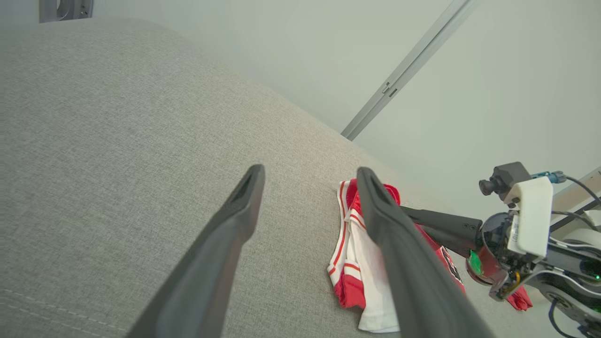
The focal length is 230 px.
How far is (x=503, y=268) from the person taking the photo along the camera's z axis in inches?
7.62

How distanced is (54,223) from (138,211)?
52 millimetres

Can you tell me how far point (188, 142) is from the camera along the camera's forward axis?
25.3 centimetres

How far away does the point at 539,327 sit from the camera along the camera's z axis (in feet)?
1.517

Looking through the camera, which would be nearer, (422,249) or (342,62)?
(422,249)

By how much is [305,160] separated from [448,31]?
675 millimetres

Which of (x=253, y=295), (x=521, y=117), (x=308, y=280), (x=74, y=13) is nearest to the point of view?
(x=253, y=295)

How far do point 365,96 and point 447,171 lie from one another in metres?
0.503

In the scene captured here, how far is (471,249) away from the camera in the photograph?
220 mm

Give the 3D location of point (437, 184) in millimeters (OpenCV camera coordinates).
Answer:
(601, 102, 1002)

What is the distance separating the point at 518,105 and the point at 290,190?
96.4 cm

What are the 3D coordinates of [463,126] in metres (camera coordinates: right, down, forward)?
(0.606, -0.128, 0.848)

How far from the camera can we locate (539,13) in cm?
64.1

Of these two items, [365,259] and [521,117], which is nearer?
[365,259]

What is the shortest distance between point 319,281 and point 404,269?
0.646 ft

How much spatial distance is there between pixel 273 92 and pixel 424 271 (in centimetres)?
47.8

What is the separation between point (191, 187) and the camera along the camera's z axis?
222mm

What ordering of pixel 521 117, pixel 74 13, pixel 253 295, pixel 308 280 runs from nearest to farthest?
pixel 253 295
pixel 308 280
pixel 74 13
pixel 521 117

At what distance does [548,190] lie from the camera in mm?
183

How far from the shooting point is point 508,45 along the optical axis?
0.696 m

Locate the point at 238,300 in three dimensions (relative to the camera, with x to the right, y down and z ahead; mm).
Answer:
(-52, 116, 188)

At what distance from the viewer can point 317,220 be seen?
0.284m

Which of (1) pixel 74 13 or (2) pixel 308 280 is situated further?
(1) pixel 74 13
